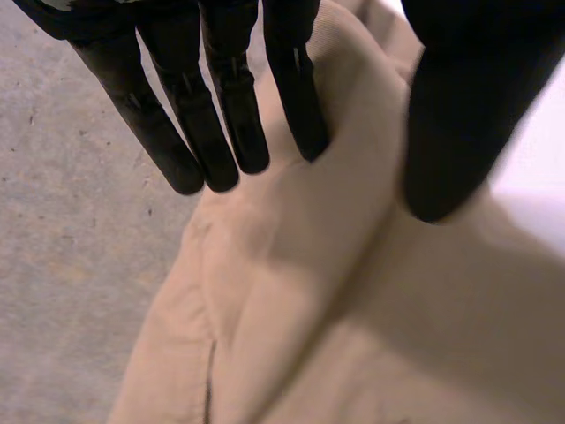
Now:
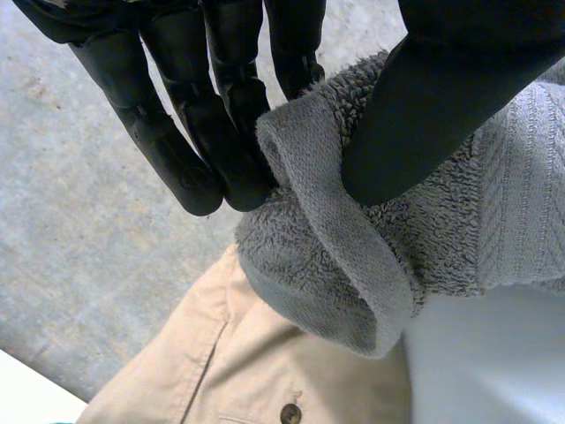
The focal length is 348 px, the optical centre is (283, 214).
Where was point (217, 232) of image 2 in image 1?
[169, 228]
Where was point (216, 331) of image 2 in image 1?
[204, 358]
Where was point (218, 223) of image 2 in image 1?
[166, 217]
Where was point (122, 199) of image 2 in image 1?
[19, 223]
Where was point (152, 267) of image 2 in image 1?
[96, 300]
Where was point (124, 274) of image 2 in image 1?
[61, 322]
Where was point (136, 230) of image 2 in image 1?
[56, 259]
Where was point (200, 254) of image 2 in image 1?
[156, 263]
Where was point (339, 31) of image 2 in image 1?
out of view
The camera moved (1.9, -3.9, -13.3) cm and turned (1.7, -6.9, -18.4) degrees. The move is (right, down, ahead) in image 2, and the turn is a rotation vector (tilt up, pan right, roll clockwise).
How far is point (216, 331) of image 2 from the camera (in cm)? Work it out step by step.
In image 1: (204, 358)
Lens distortion: small
Without the rotation = (204, 358) rotated by (-1.7, 6.9, 18.4) degrees = (204, 341)
Shift in x = 204 − 216 = -12 px
Pixels from centre = 204 − 283 = -79 px
Depth = (focal length × move right − pixels from centre × move ahead) / shift = (348 × 1.9 − (-79) × (-13.3)) / (-12) = (661.2 − 1050.7) / (-12) = -389.5 / (-12) = 32.5 cm
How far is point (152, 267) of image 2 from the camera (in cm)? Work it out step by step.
In image 1: (96, 300)
Lens distortion: small
Without the rotation = (96, 300) rotated by (-1.7, 6.9, 18.4) degrees = (128, 252)
Shift in x = 128 − 152 = -24 px
Pixels from centre = 128 − 283 = -155 px
Depth = (focal length × move right − pixels from centre × move ahead) / shift = (348 × 1.9 − (-155) × (-13.3)) / (-24) = (661.2 − 2061.5) / (-24) = -1400.3 / (-24) = 58.3 cm
